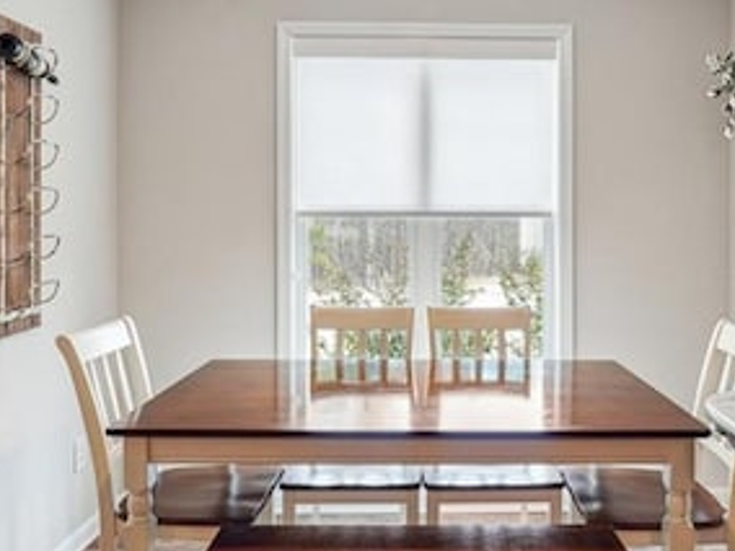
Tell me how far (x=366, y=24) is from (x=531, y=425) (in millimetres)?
2185

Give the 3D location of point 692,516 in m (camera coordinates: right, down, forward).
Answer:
(0.89, 0.65, 2.09)

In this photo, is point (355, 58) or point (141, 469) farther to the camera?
point (355, 58)

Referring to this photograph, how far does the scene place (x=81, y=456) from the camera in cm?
335

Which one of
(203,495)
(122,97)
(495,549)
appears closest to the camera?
(495,549)

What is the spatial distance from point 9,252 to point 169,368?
119 centimetres

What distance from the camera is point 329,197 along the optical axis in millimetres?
3618

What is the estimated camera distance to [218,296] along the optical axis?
364 centimetres

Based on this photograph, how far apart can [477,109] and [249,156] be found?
1065mm

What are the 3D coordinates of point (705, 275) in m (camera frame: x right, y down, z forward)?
(1.57, 0.00, 3.52)

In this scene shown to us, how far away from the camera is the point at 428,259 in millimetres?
3633

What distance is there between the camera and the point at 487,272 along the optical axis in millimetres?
3644

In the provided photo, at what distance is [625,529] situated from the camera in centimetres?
221

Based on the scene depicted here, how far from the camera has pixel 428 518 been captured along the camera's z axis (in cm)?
256

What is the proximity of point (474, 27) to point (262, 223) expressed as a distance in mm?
1319

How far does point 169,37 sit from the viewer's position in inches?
141

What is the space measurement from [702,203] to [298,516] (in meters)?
2.30

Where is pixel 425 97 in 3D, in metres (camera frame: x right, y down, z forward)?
(0.28, -0.82, 3.55)

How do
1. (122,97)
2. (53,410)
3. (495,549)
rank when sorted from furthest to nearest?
(122,97) → (53,410) → (495,549)

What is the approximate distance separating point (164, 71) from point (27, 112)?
0.96 metres

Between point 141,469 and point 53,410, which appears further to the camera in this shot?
point 53,410

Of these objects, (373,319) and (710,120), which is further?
(710,120)

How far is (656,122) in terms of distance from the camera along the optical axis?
11.4 feet
